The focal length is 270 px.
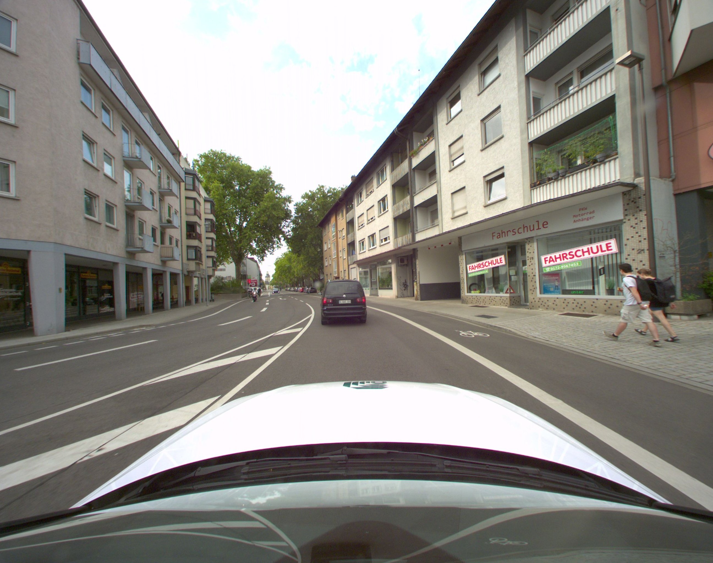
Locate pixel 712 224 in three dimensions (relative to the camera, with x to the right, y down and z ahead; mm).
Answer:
(11706, -1833, 8911)

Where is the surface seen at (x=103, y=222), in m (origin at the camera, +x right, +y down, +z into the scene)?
(-13.91, -3.06, 14.40)

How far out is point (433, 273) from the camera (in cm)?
1957

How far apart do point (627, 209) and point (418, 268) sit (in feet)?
39.0

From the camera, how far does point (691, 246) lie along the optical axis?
7.77 meters

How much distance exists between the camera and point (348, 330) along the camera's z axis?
8898mm

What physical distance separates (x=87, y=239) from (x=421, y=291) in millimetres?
18897

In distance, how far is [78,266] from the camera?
16.3 m

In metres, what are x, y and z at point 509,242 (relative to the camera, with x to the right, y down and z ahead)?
(6.78, -1.69, 12.26)

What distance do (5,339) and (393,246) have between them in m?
21.3

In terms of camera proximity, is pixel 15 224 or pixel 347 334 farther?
pixel 15 224

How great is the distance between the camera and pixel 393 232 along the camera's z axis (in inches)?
893

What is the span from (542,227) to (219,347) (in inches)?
470

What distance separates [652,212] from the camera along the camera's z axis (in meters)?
7.62

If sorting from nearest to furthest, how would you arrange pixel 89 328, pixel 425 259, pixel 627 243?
1. pixel 627 243
2. pixel 89 328
3. pixel 425 259

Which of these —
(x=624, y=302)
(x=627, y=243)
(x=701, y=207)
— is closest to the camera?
(x=624, y=302)

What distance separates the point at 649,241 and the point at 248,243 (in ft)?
160

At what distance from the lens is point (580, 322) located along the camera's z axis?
7.91 metres

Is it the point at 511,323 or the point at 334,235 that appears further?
the point at 334,235

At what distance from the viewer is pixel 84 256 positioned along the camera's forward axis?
1279 centimetres

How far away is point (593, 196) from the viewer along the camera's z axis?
8.60 metres

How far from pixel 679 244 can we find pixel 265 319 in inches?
611
